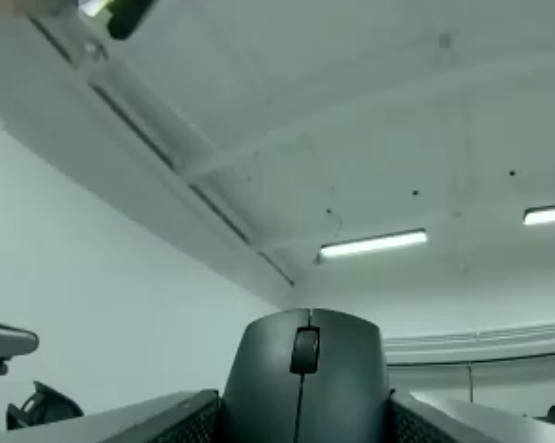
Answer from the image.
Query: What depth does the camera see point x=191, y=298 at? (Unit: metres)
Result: 2.912m.
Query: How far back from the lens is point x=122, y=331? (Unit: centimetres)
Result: 216.1cm.
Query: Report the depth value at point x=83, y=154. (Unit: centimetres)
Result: 232.6cm.
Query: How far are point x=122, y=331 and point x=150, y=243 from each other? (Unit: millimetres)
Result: 887mm.
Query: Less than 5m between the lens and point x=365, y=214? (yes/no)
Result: Yes.
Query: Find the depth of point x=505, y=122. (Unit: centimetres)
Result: 203.6cm.
